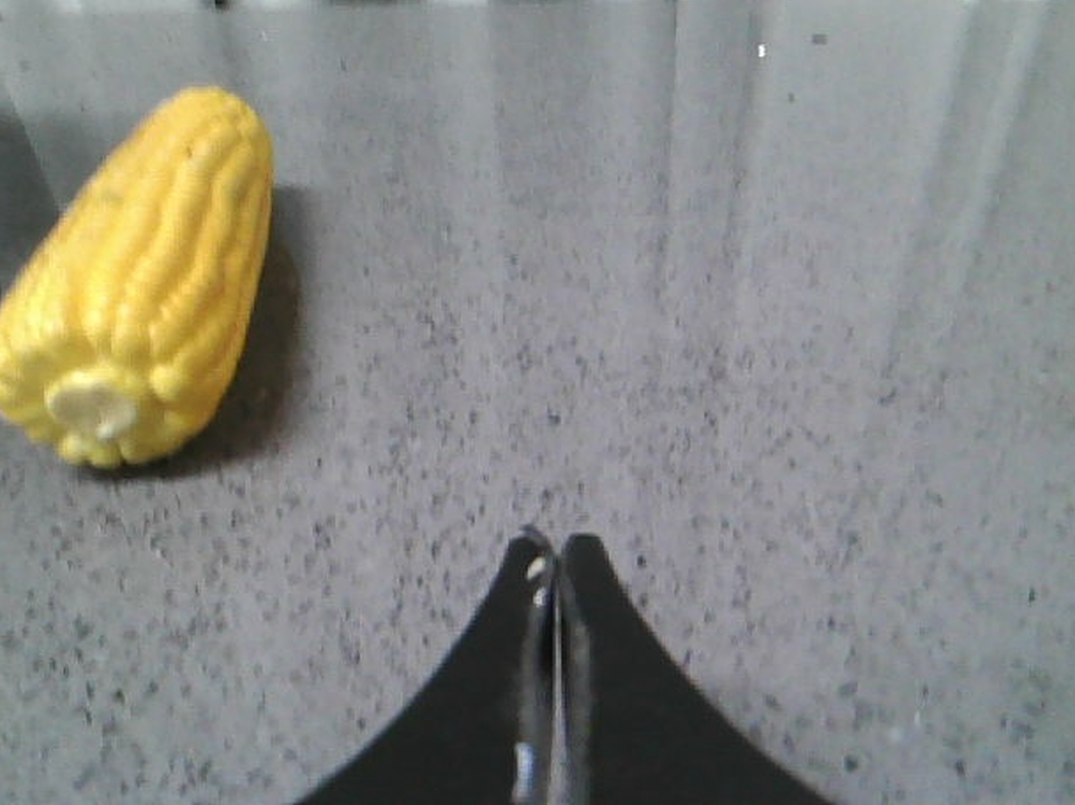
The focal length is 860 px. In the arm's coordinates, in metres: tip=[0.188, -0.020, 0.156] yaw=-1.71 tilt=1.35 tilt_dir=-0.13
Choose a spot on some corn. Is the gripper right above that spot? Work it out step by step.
Corn: at (117, 332)
Going straight down, the gripper lands at: (571, 790)
Offset right in the picture ~ -0.090 m
Offset up in the picture ~ 0.076 m
Picture right, in the arm's axes = (cos(yaw), sin(yaw)) = (cos(-1.71), sin(-1.71)) = (-0.139, -0.990)
Picture up, in the arm's axes = (-sin(yaw), cos(yaw)) = (0.990, -0.139)
Move = offset right * picture right + offset up * picture up = -0.090 * (-0.139, -0.990) + 0.076 * (0.990, -0.139) = (0.088, 0.079) m
New position = tip + move = (0.188, -0.020) + (0.088, 0.079) = (0.276, 0.059) m
Length of the move = sqrt(0.088**2 + 0.079**2) = 0.118 m
Lined up (within 0.02 m)? 0.118 >= 0.02, so no
